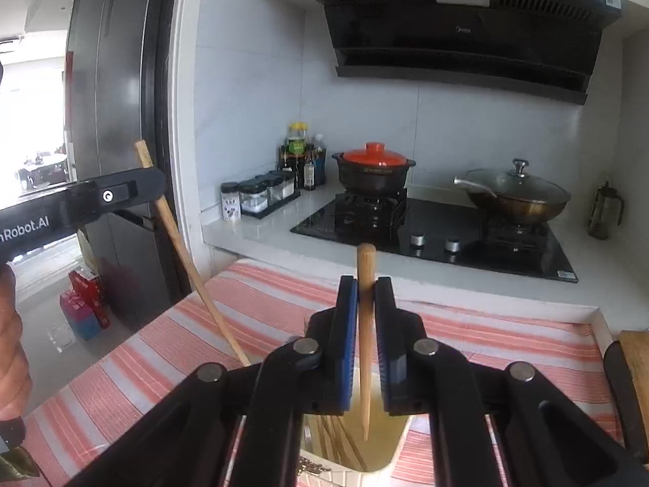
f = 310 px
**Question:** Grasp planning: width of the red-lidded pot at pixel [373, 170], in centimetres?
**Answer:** 20.1 cm

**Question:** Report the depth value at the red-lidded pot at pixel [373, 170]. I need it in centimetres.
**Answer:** 85.7 cm

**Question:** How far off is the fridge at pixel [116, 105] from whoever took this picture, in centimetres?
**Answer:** 76.7 cm

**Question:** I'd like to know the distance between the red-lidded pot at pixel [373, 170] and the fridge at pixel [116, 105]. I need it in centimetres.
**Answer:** 89.2 cm

